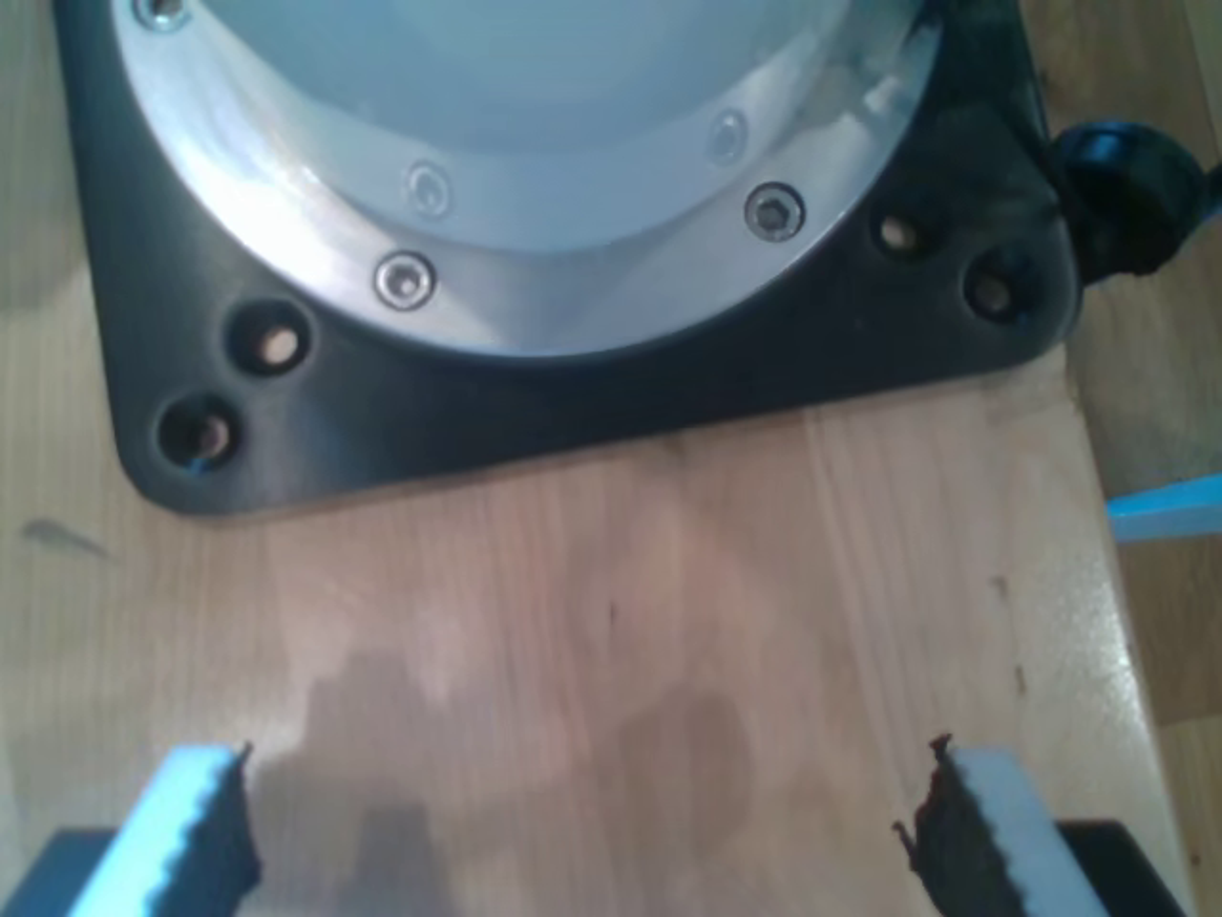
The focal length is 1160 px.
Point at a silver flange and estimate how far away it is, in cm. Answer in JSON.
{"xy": [537, 172], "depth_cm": 11.4}
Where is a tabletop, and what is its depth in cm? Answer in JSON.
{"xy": [650, 633], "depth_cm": 17.9}
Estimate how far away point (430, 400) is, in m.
0.177
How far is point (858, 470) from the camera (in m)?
0.182
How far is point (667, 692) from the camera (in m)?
0.178
